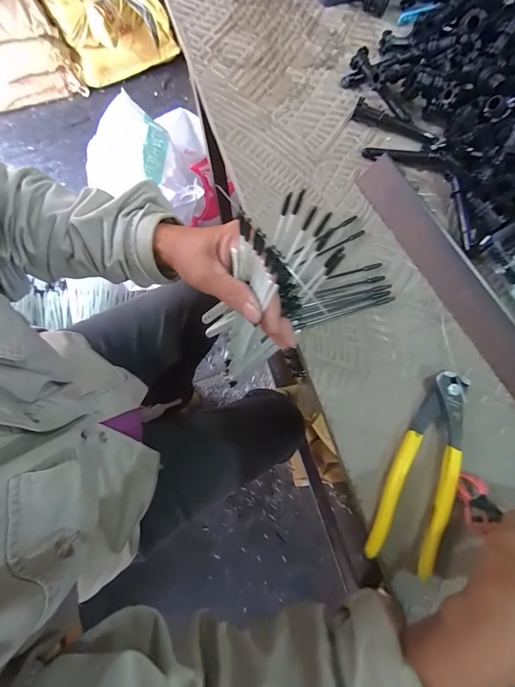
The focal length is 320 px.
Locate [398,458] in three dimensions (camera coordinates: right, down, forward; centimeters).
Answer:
(12.0, 9.8, 27.2)

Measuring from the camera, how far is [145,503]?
41.0 cm

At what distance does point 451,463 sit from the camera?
26.6 cm

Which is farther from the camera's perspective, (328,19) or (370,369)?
(328,19)

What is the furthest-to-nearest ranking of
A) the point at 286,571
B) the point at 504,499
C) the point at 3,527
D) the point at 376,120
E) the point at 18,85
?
the point at 18,85, the point at 286,571, the point at 376,120, the point at 504,499, the point at 3,527

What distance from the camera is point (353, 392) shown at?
0.287m

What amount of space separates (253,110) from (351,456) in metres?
0.372

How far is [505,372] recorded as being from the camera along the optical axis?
0.287 m

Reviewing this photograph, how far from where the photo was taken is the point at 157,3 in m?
1.207

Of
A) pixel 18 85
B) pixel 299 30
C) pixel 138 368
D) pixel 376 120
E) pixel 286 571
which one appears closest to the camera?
pixel 376 120

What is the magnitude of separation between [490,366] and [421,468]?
0.114 meters

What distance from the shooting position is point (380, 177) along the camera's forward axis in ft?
1.035

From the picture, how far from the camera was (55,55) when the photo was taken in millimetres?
1228

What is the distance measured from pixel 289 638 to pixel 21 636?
166 millimetres

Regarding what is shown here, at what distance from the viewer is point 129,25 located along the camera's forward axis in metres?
1.277

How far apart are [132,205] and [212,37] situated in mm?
261

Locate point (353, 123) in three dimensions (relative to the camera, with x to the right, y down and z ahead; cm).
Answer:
(10.4, -23.8, 34.7)

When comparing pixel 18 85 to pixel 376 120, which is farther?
pixel 18 85

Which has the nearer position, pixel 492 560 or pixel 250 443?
pixel 492 560

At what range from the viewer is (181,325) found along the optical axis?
0.568 metres

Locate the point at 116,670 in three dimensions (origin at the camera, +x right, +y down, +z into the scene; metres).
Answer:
(-0.083, 0.193, 0.189)

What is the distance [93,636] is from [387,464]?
0.269 metres

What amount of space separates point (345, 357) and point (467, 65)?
33.2 centimetres
